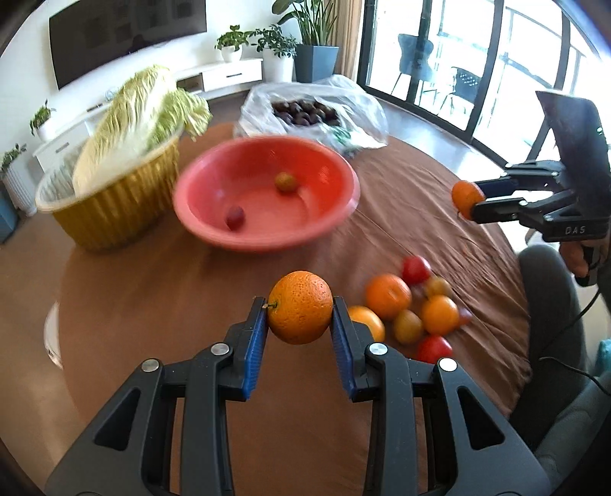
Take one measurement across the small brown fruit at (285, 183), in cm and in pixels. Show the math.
True size ≈ 3.2 cm
Endpoints: (277, 174), (294, 192)
Size in the image = √((294 − 277)² + (192 − 174)²) = 25 px
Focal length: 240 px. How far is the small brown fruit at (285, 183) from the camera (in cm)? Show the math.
Distance from the camera = focal length × true size / size in the image = 240 × 3.2 / 25 = 30.7 cm
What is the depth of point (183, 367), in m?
0.068
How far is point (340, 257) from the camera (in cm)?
24.5
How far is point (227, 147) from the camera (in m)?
0.283
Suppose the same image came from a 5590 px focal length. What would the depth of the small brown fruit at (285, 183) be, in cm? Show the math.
Distance from the camera = focal length × true size / size in the image = 5590 × 3.2 / 25 = 715.5 cm
